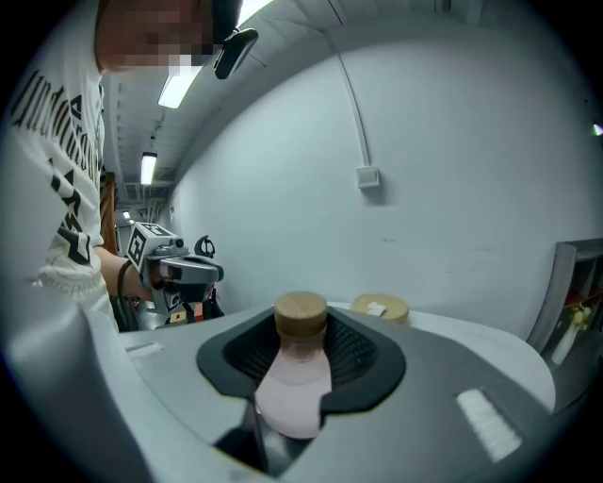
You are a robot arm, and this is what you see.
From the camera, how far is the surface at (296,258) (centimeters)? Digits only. 82.6
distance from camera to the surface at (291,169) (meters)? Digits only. 0.765
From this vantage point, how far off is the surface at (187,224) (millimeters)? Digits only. 1886
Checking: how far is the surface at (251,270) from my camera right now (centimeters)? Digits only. 108.4
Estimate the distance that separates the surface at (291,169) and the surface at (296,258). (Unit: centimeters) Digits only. 51.8
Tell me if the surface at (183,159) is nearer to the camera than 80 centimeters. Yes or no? No
